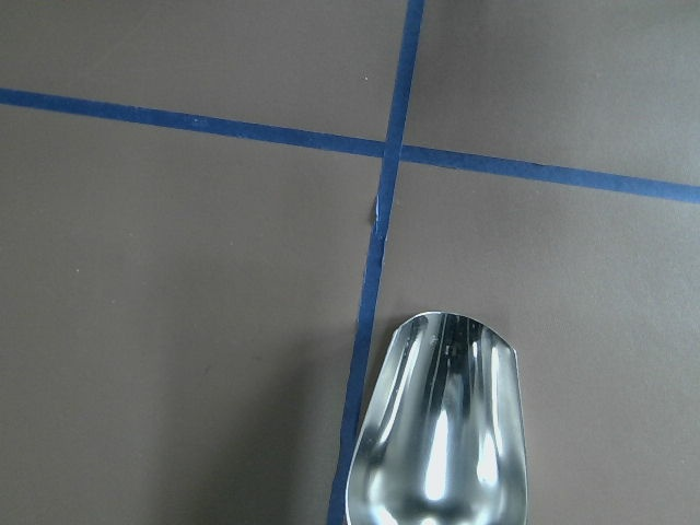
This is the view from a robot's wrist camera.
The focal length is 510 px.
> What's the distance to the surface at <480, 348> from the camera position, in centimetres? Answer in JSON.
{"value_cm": 29.8}
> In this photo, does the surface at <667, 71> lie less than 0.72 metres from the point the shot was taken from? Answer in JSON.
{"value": true}
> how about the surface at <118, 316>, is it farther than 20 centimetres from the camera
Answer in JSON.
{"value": true}
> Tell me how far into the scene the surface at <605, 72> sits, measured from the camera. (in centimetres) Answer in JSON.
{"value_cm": 30.4}
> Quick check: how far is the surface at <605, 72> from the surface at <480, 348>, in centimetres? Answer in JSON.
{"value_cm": 18.2}
